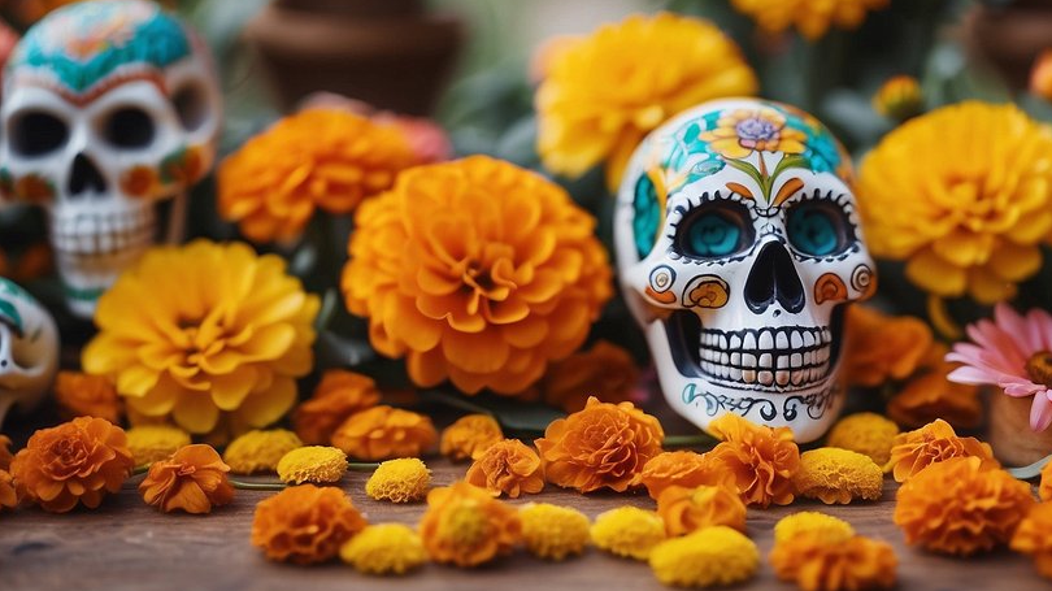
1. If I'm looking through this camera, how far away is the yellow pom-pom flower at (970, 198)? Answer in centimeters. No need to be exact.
I'd estimate 61cm.
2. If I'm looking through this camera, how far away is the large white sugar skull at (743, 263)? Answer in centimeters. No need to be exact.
I'd estimate 59cm.
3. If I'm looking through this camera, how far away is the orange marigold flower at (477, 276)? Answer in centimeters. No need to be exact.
I'd estimate 60cm.
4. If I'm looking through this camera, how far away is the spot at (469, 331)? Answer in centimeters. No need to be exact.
I'd estimate 60cm.
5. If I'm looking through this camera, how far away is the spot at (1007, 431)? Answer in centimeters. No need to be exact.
I'd estimate 59cm.
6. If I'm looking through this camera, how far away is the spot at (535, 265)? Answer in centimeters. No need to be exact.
I'd estimate 60cm.
